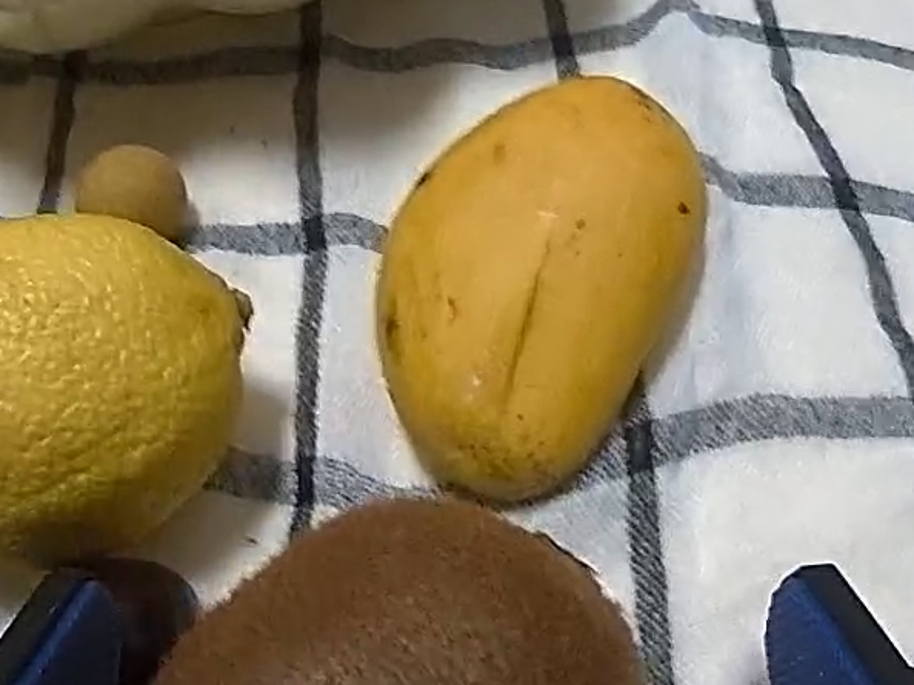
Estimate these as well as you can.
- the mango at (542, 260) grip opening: 1.9in
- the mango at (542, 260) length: 2.9in
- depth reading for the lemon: 4.8in
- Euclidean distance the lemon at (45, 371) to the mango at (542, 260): 3.0in
